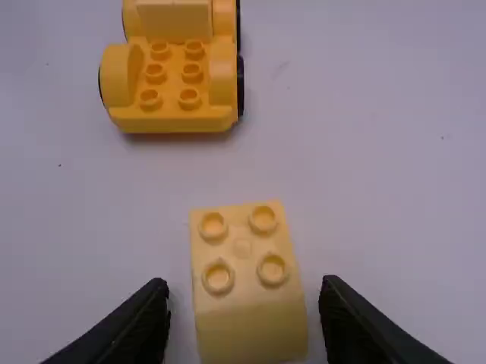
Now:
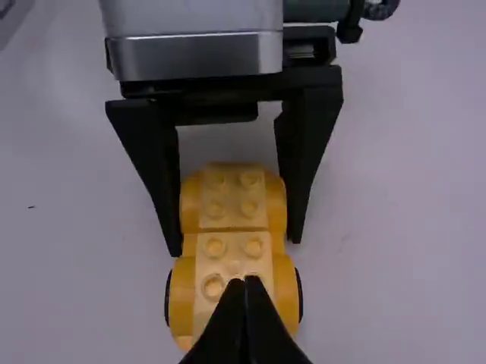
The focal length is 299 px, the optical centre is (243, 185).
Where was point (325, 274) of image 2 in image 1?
[256, 90]
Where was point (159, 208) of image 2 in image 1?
moved
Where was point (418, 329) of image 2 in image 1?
[345, 130]
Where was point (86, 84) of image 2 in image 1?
out of view
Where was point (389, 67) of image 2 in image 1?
out of view
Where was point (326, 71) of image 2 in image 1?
moved
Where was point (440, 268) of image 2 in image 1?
[374, 85]
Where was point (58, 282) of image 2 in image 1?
out of view
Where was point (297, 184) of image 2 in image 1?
moved
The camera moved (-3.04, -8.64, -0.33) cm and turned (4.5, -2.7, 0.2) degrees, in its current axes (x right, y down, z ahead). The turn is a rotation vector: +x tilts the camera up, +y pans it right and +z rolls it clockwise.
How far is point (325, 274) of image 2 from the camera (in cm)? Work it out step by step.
In image 1: (256, 90)
Lens distortion: small
Without the rotation = (256, 90) rotated by (-4.5, 2.7, -0.2) degrees = (269, 115)
Parallax in y = 115 - 274 = -159 px
Pixels from centre = 115 - 185 = -70 px
Depth = (focal length × move down - pixels from centre × move ahead) / parallax = (299 × (-8.64) - (-70) × (-0.33)) / (-159) = (-2583.36 - 23.1) / (-159) = -2606.46 / (-159) = 16.4 cm
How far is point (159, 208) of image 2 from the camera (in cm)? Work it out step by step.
In image 1: it moved, so can't triangulate
Depth ≈ 13.9 cm
